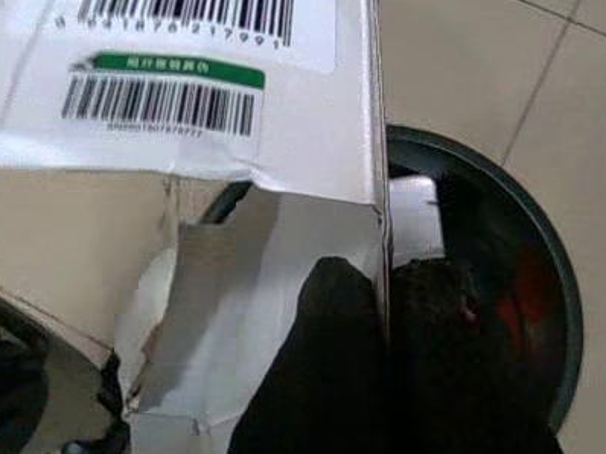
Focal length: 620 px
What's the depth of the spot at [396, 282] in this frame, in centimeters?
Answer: It's 8.8 cm away.
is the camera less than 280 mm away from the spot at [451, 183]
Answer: no
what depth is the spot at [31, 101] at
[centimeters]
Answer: About 9.4 cm from the camera.
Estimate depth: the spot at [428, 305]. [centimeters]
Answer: 7.9 cm or so.
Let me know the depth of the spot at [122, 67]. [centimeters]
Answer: I'd estimate 9.8 cm.
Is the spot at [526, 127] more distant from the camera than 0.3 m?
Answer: yes
